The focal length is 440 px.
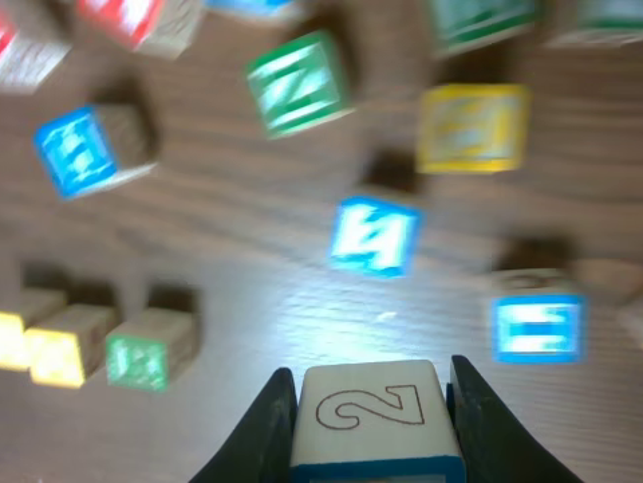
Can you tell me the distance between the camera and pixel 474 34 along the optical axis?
0.14 m

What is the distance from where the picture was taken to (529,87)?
0.559ft

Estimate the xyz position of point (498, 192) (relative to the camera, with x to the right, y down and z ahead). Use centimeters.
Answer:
(7.8, -2.1, 18.5)

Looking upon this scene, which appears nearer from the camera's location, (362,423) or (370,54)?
(362,423)

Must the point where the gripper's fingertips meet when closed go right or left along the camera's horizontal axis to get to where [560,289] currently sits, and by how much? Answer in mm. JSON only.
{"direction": "right", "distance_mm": 88}

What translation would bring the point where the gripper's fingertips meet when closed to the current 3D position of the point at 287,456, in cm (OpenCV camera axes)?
(-1.4, 0.3, -1.7)

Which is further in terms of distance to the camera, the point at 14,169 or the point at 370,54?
the point at 14,169

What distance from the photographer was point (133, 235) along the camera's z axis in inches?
9.27

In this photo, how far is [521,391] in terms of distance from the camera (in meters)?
0.21

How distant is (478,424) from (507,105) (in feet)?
0.39

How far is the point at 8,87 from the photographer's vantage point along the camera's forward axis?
0.749ft

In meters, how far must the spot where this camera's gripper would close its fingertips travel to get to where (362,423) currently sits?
0.02

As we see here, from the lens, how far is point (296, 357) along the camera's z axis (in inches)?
9.17

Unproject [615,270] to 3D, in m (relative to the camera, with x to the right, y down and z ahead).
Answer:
(0.131, 0.013, 0.182)

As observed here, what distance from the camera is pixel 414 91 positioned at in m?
0.18

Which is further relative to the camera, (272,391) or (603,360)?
(603,360)

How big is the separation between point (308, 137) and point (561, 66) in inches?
4.32

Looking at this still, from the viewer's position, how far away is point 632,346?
0.19 metres

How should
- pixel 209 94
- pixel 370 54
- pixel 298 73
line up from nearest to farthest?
pixel 298 73
pixel 370 54
pixel 209 94

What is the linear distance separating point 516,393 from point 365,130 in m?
0.15

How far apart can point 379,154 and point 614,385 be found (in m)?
0.16

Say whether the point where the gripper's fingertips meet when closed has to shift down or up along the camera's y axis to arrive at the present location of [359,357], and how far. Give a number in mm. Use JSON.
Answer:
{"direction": "down", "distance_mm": 26}

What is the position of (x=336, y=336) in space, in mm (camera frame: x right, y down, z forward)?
(8, 49, 224)

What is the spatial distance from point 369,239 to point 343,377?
91mm

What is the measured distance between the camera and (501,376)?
208 millimetres

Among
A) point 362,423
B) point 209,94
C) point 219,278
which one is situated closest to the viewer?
point 362,423

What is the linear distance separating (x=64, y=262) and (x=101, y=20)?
12.7cm
